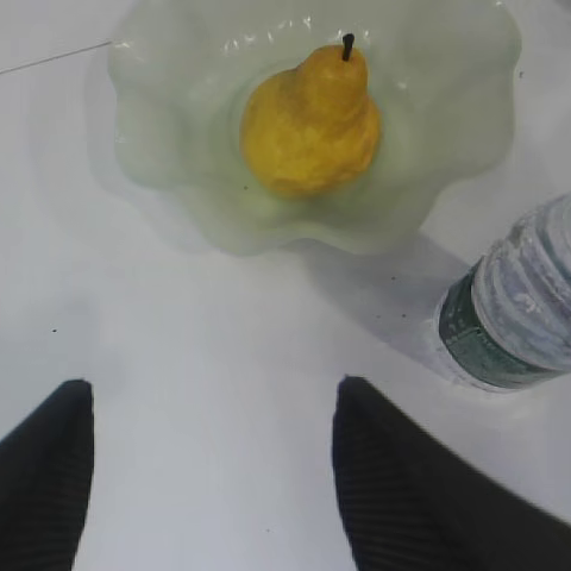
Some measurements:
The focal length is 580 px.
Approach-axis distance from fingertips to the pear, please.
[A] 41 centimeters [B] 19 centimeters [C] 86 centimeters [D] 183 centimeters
B
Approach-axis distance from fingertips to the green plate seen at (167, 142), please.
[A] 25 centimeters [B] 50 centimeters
A
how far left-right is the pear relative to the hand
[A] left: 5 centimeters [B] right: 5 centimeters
B
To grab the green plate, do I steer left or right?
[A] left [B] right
A
